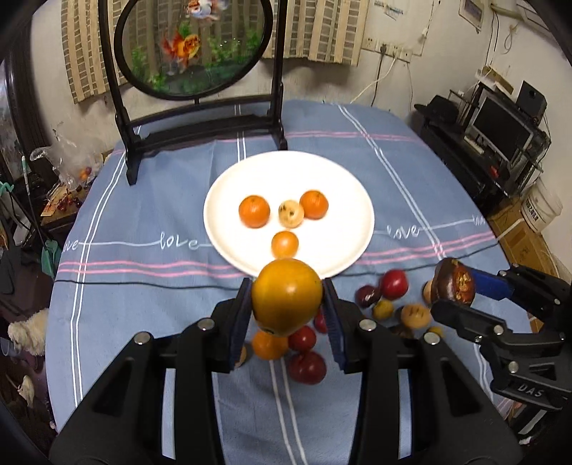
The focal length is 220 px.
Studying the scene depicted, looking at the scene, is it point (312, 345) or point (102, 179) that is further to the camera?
point (102, 179)

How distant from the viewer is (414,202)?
37.7 cm

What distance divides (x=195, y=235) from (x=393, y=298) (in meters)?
0.294

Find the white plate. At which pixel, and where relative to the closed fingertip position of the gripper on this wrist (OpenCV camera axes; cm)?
[343, 200], offset (9.8, -7.9, 22.7)

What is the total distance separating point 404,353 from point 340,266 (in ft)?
0.672

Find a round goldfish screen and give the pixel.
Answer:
(193,47)

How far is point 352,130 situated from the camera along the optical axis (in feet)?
1.652

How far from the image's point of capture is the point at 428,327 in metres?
0.239

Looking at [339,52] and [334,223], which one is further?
[339,52]

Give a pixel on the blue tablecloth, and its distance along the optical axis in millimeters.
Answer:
(143, 293), 243 millimeters

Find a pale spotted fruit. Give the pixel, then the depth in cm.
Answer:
(291, 214), 30.5 cm

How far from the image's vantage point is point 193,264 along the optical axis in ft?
0.898

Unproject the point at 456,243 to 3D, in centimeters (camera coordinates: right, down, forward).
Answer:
(32.5, 3.1, 32.4)

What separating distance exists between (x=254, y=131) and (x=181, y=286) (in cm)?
39.6

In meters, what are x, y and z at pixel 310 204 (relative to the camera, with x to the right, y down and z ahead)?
(0.036, -0.033, 0.316)

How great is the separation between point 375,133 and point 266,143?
11.41 inches

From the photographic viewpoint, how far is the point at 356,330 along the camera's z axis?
73 mm

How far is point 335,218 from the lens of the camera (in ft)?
1.114

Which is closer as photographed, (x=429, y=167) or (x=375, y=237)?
(x=375, y=237)

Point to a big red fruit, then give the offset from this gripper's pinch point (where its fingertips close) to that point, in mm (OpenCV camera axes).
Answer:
[307, 367], offset (23, 108, 59)

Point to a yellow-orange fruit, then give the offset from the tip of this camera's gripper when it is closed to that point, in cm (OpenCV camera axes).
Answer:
(286, 295), offset (0.1, -0.3, -3.2)

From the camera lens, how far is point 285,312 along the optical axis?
0.098 m

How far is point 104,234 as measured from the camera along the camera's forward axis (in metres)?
0.285
